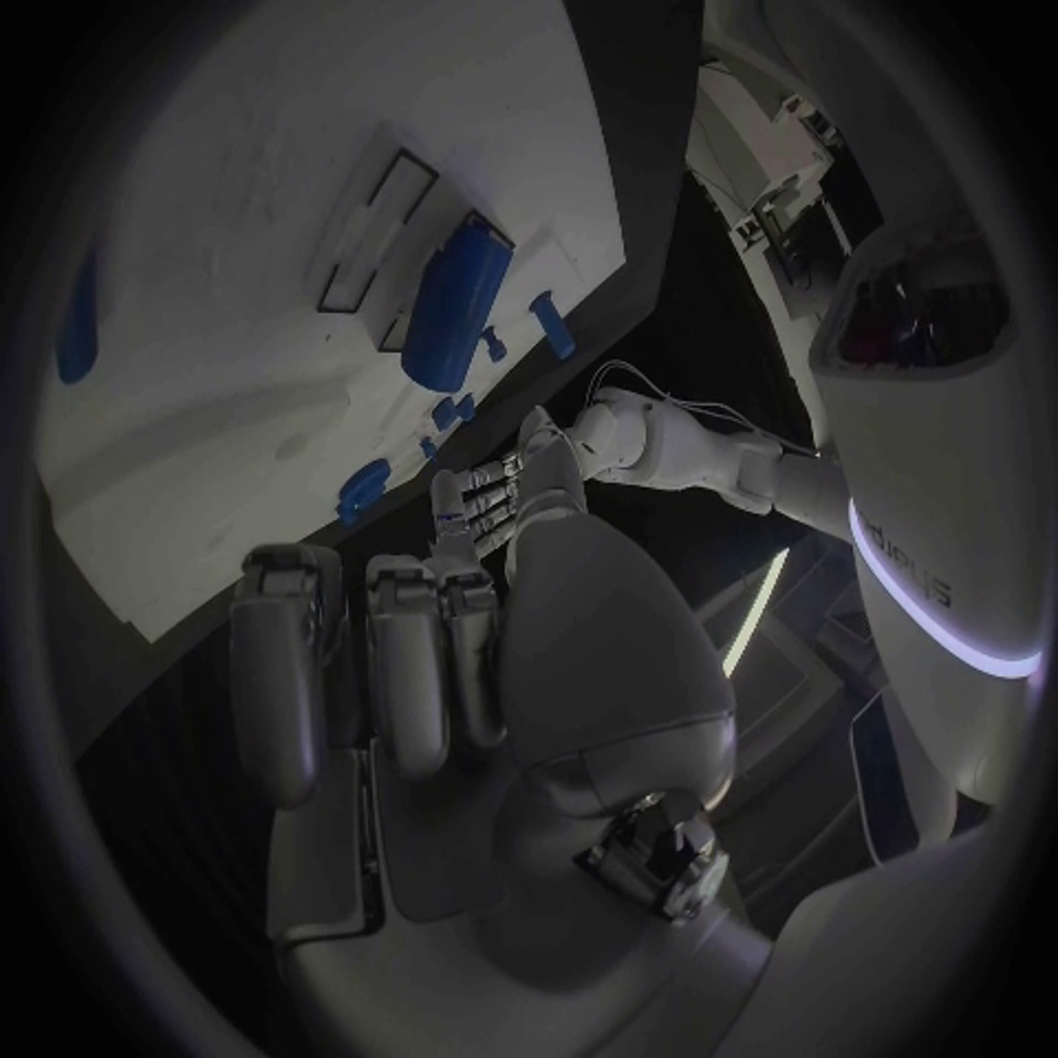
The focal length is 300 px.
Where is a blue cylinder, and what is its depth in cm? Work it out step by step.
Pixel: (461, 281)
Endpoints: (422, 384), (484, 221)
Span in the image = √((484 − 422)² + (384 − 221)²) = 174 px
Real span ≈ 6.2 cm
Distance = focal length × real span / span in the image = 300 × 6.2 / 174 = 10.7 cm
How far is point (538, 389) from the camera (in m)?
0.530
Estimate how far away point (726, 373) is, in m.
0.947
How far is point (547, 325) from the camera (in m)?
0.208
